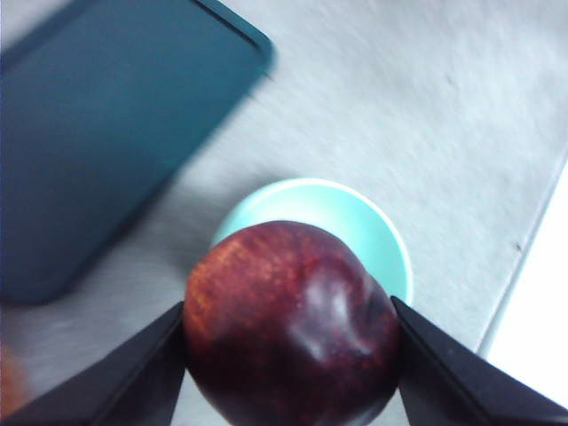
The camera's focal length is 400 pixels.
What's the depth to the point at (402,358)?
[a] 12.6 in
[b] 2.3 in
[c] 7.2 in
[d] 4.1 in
d
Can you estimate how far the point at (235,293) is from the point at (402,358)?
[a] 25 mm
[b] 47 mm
b
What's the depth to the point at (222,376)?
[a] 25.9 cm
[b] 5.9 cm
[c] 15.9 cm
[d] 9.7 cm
d
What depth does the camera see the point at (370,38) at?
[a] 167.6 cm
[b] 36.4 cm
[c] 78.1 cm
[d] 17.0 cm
b
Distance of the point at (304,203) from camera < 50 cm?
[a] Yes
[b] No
a
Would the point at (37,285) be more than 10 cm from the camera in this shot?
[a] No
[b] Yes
b
